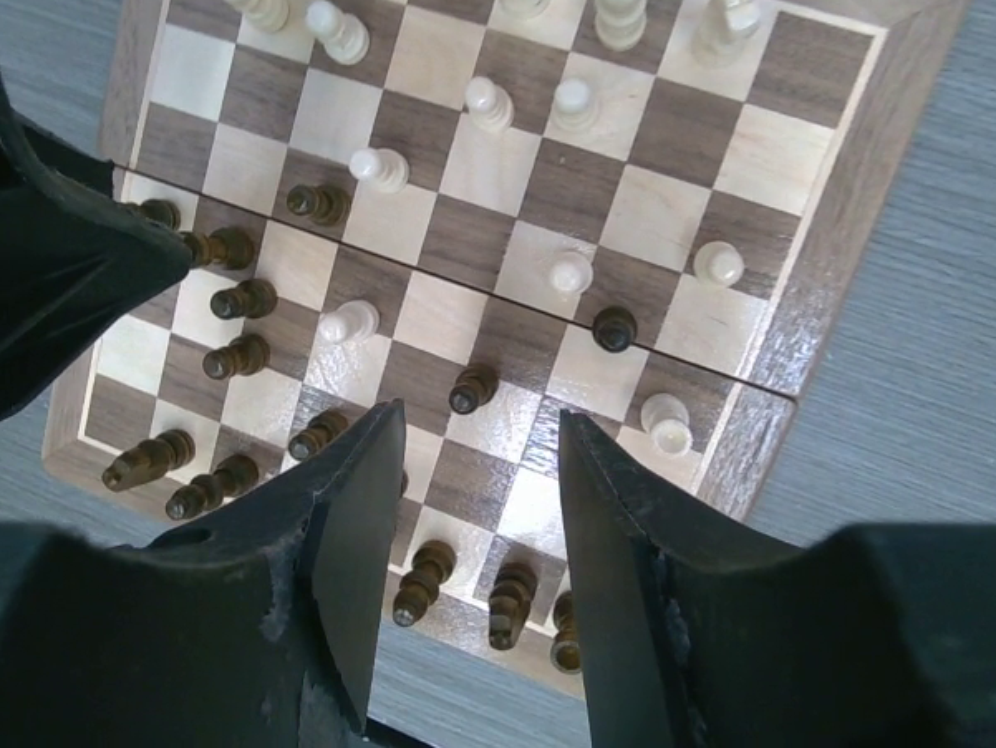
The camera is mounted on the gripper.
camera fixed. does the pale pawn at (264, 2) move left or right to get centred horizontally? right
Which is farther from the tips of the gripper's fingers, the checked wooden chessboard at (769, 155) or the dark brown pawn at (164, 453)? dark brown pawn
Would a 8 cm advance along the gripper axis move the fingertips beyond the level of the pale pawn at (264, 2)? no
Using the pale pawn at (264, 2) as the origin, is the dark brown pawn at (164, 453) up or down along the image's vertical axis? down
